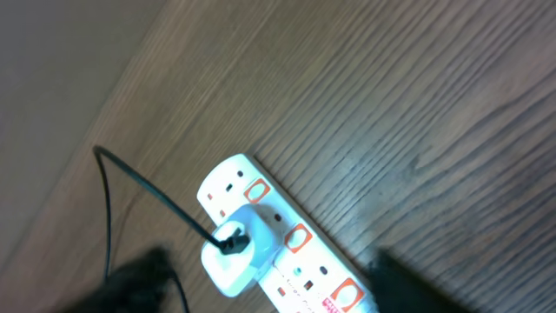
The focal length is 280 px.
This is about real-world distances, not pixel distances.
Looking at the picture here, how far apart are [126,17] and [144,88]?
0.092 metres

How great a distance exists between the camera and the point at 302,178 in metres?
0.254

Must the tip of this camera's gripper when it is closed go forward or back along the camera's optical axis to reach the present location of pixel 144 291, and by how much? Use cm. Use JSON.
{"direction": "back", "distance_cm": 2.6}

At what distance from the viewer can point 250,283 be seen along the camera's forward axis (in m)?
0.214

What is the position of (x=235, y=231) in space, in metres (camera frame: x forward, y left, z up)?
(0.211, 0.029, -0.057)

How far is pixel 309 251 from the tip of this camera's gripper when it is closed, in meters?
0.133

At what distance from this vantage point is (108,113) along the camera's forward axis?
416 millimetres

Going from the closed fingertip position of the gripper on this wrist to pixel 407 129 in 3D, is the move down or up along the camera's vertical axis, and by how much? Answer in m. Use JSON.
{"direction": "up", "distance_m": 0.055}

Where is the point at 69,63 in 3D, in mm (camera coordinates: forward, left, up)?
(358, 265, 118)

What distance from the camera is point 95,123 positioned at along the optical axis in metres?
0.430

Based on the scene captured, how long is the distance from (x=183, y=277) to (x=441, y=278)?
24.9 cm

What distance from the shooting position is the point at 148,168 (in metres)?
0.358

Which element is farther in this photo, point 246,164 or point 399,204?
point 246,164

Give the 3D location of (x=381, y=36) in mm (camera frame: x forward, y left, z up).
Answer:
(233, -89, 98)

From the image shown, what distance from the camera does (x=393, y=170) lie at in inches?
8.57

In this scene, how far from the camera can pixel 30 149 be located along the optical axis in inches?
15.78

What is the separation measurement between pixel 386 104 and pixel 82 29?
0.365 meters

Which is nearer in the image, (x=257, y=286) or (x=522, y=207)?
(x=522, y=207)

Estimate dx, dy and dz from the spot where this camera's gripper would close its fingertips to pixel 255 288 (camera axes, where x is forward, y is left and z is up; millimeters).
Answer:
(169, 18, -90)

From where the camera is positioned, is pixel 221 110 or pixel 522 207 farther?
pixel 221 110

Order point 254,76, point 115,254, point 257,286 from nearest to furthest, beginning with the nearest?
1. point 257,286
2. point 254,76
3. point 115,254

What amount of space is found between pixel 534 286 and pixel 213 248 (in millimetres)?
211

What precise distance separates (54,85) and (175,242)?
0.263 meters

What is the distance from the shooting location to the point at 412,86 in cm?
21.8

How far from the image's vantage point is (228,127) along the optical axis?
0.991 feet

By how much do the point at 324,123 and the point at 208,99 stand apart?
0.467 ft

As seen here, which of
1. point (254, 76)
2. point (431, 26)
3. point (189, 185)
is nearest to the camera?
point (431, 26)
